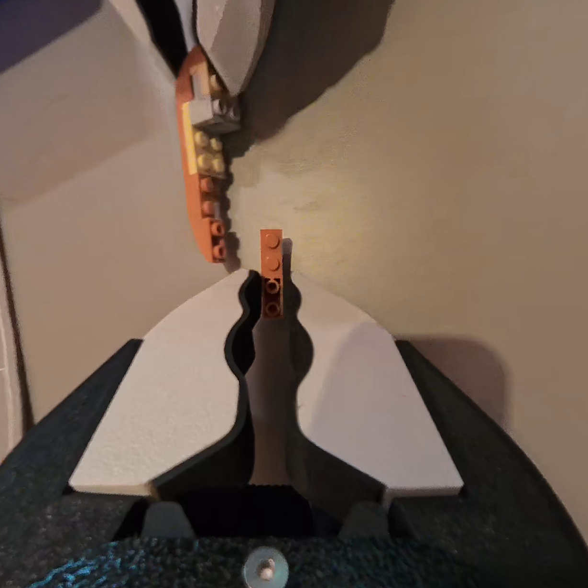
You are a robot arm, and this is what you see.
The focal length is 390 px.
Prompt: Report the depth value at the spot at pixel [526, 494].
[1] 101 mm [2] 63 mm [3] 162 mm [4] 260 mm
Response: 2

Prompt: What's the camera's distance to the spot at pixel [511, 321]?
[1] 70 mm [2] 138 mm
Response: 2

Prompt: For this image, determine the depth of the spot at pixel [302, 185].
[1] 151 mm [2] 106 mm
Response: 1

Prompt: The spot at pixel [406, 306] is how far from the camera?
[1] 144 mm [2] 98 mm
Response: 1

Prompt: Give the depth of the spot at pixel [370, 10] relative to the camera.
[1] 471 mm [2] 265 mm [3] 835 mm [4] 150 mm
Response: 4

Prompt: Compute the depth of the spot at pixel [57, 153] in camera coordinates.
[1] 41 mm [2] 20 mm [3] 83 mm [4] 168 mm
Response: 4

Prompt: The spot at pixel [511, 321] and the spot at pixel [406, 306]: distance?
[1] 63 mm [2] 35 mm
Response: 2

Prompt: How far does the spot at pixel [180, 7] lie from the point of view of this shot?
[1] 92 mm [2] 162 mm [3] 53 mm [4] 30 mm
Response: 2

